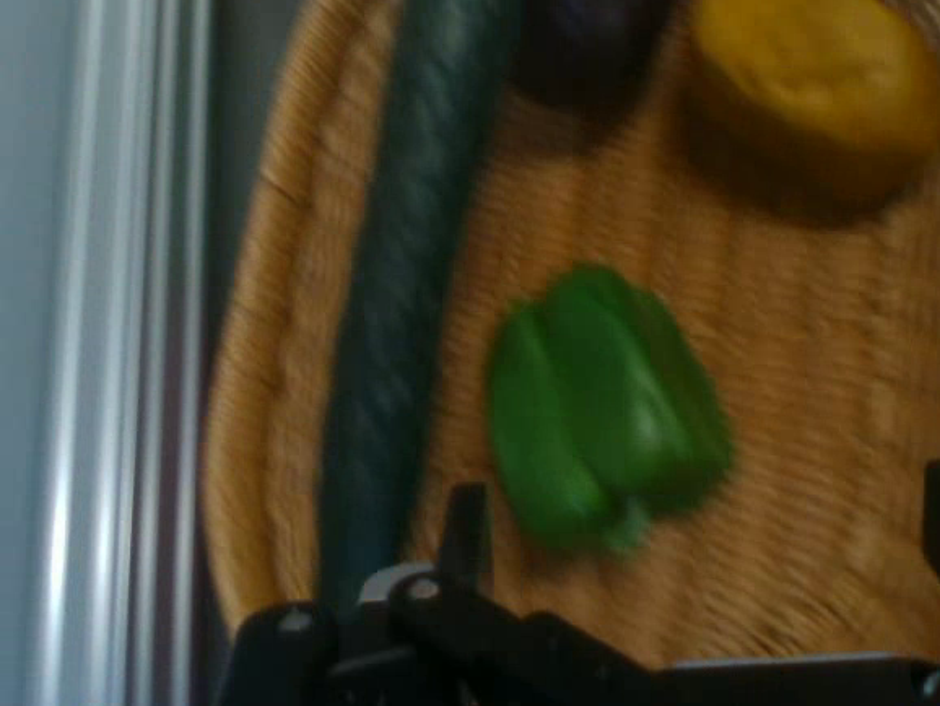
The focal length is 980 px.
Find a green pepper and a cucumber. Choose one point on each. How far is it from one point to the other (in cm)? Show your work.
Green pepper: pixel (604, 409), depth ≈ 30.2 cm
Cucumber: pixel (405, 275), depth ≈ 29.2 cm
Difference in the image plane ≈ 7.2 cm
Depth difference = 30.2 - 29.2 = 1.0 cm
Distance = sqrt(difference in the image plane^2 + depth difference^2) = sqrt(7.2^2 + 1.0^2) = 7.3 cm
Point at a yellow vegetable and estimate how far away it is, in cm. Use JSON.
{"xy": [823, 80], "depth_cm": 30.5}
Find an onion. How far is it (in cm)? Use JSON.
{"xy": [594, 21], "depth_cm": 34.0}
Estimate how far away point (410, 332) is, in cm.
29.3
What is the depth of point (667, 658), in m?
0.322
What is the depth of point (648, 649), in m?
0.324
